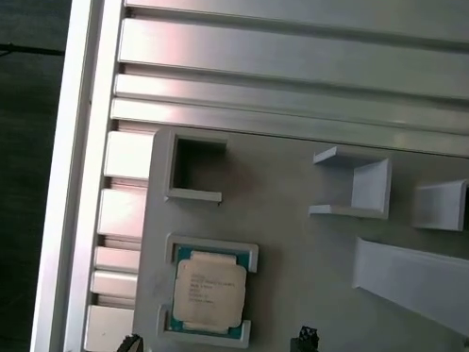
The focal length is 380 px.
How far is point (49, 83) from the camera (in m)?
1.115
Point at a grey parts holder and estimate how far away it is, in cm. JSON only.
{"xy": [457, 205], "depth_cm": 20.9}
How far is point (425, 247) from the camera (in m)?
0.246
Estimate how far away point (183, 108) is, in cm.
25.7
